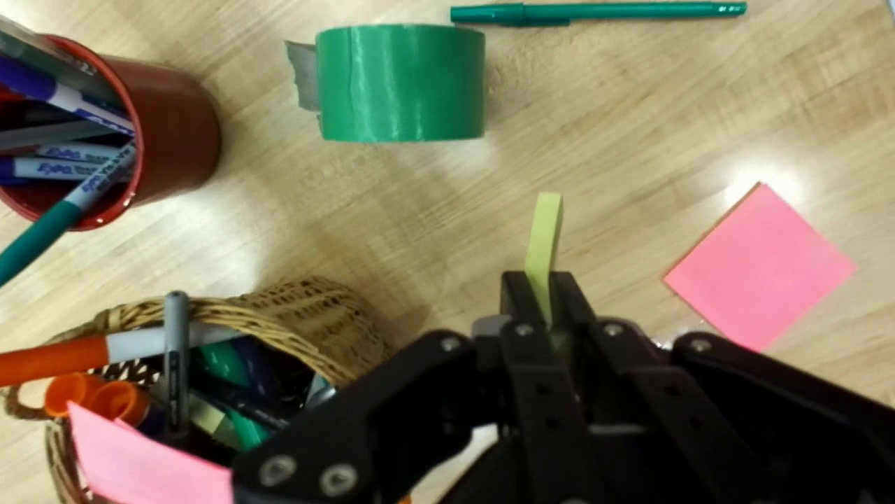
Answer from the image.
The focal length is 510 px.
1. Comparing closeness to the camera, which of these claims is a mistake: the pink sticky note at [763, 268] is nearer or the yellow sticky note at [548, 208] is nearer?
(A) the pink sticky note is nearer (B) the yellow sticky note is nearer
A
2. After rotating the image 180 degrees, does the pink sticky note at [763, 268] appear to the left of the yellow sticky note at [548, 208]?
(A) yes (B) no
A
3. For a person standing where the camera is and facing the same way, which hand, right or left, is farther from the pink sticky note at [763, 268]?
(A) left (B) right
A
